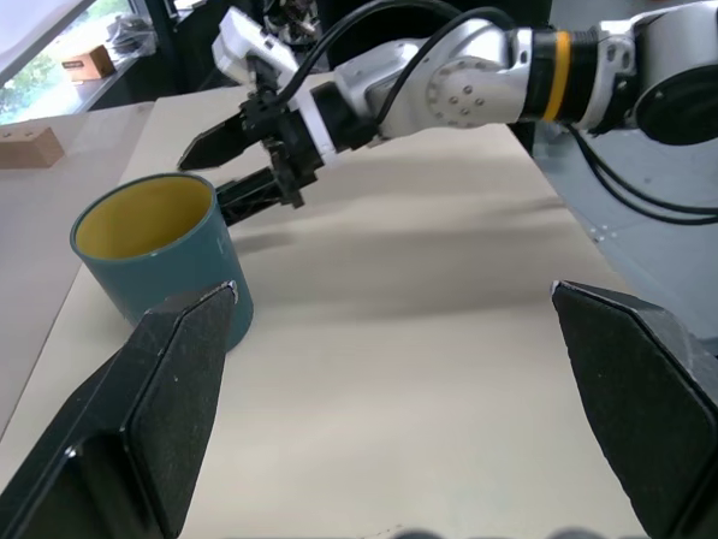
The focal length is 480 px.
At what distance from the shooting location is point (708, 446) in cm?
6.1

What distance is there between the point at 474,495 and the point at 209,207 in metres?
0.212

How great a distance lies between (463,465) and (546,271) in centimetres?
15.6

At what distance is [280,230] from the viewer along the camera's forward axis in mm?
393

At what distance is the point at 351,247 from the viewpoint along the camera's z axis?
0.370m

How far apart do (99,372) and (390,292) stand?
271 mm

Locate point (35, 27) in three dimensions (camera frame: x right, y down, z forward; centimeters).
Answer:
(-66.5, -50.0, 95.6)

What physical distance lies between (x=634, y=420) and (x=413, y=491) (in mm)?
183

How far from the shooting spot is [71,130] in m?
0.608

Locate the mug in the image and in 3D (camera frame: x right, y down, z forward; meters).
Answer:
(164, 259), at (-0.108, -0.006, 0.259)

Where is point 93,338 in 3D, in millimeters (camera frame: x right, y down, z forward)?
(-191, 50, 335)

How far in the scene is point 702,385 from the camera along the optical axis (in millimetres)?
63

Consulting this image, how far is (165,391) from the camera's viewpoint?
68 millimetres

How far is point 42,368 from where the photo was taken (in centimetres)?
32.2

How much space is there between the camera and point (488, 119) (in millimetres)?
326

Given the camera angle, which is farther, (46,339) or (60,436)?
(46,339)

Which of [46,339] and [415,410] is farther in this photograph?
[46,339]

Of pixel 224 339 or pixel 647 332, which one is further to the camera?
pixel 224 339
